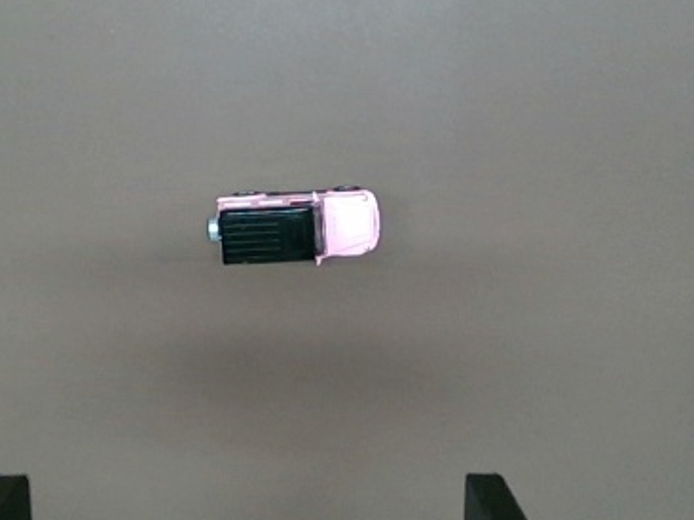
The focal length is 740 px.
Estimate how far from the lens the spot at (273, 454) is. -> 25.2 inches
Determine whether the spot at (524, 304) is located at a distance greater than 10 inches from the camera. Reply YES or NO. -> YES
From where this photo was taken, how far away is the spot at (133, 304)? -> 23.7 inches
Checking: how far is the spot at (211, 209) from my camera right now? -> 23.1 inches
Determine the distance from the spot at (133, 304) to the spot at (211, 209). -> 4.1 inches
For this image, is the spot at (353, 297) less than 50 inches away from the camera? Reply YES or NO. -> YES
